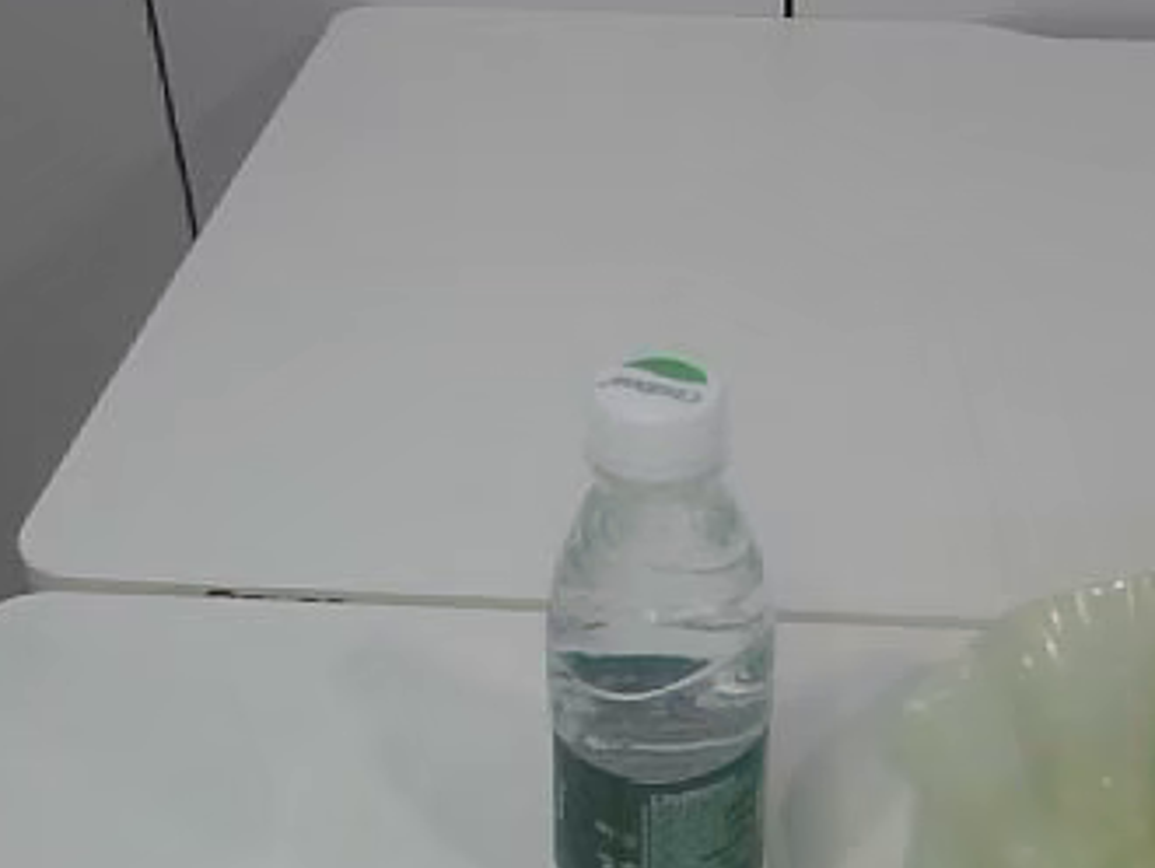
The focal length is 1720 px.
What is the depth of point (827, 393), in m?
0.730
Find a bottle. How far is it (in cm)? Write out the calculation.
Location: (663, 719)
Edge pixels: (547, 666), (771, 666)
Span in pixels = 771 - 547 = 224 px
Actual span: about 5.5 cm
Depth = focal length * actual span / span in pixels = 1720 * 5.5 / 224 = 42.2 cm
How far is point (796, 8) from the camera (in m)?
1.059
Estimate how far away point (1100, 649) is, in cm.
52.7
